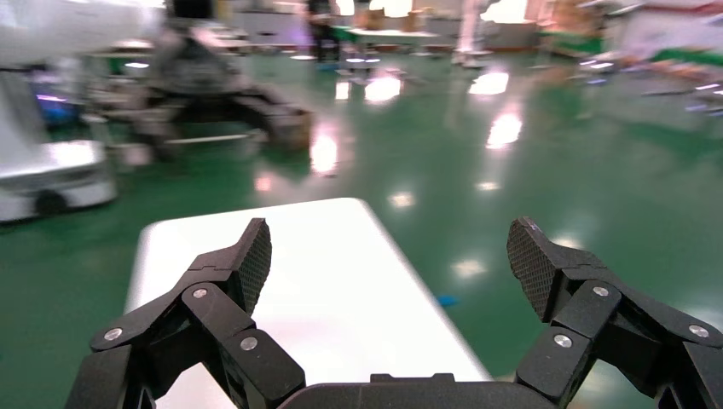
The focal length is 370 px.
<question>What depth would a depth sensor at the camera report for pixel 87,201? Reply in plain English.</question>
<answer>About 2.10 m.</answer>
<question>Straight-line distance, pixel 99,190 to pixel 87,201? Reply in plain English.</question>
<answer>That's roughly 0.09 m.</answer>
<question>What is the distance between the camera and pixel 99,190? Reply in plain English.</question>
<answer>That's 2.13 m.</answer>
